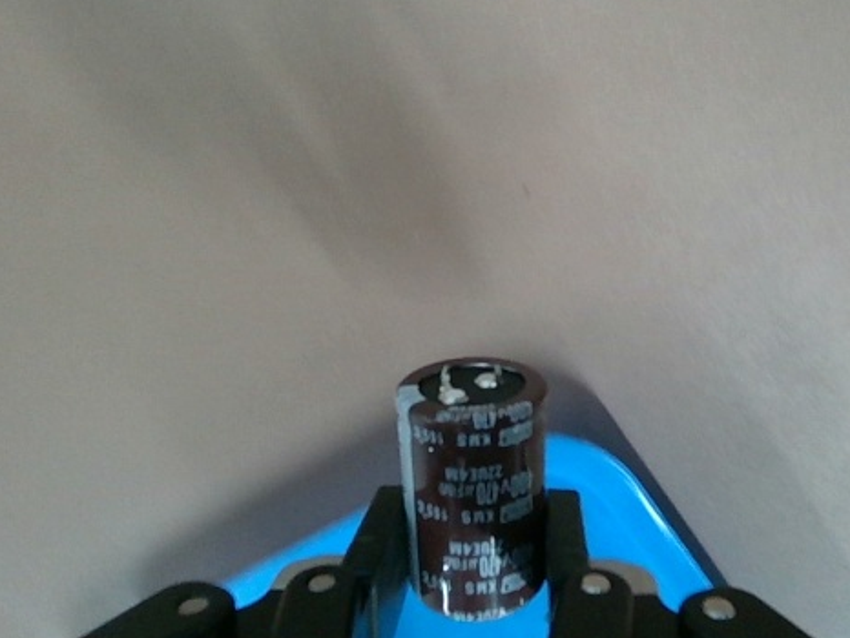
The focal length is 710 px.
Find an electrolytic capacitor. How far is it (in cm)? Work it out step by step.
Location: (469, 483)
Opposite edges: (469, 618), (471, 359)
Size in pixels = √((471 − 469)² + (618 − 359)²) = 259 px
Real size ≈ 5.2 cm
Distance = focal length × real size ÷ size in pixels = 710 × 5.2 ÷ 259 = 14.3 cm
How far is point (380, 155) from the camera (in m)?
0.227
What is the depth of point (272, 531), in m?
0.286
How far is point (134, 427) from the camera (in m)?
0.270
